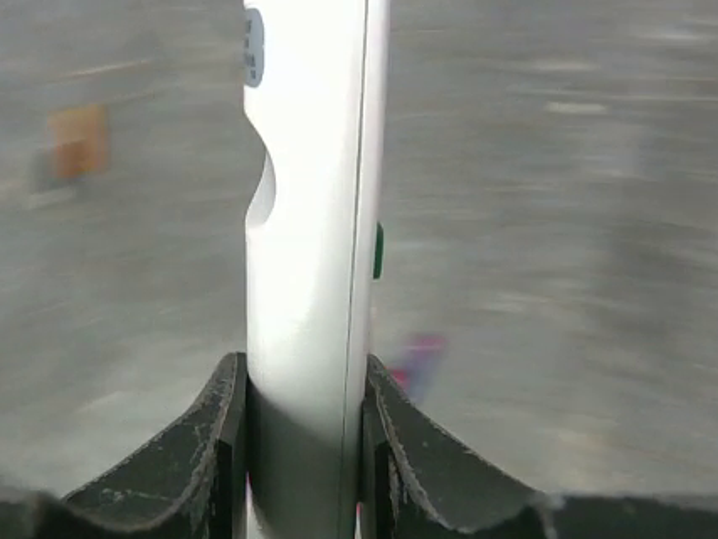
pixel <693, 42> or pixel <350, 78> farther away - pixel <693, 42>
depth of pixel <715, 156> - 33.6 centimetres
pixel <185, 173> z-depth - 39.1 centimetres
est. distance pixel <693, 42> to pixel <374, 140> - 31.0 centimetres
